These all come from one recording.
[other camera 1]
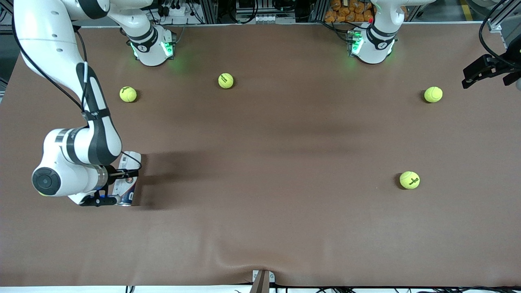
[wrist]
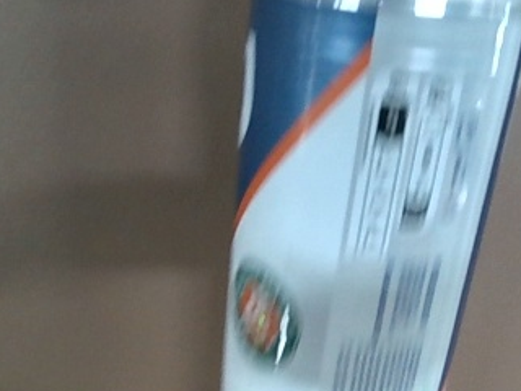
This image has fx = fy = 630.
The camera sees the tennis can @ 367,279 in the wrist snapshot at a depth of 0.159 metres.
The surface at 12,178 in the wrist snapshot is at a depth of 0.234 metres.
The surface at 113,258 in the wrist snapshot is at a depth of 0.246 metres.
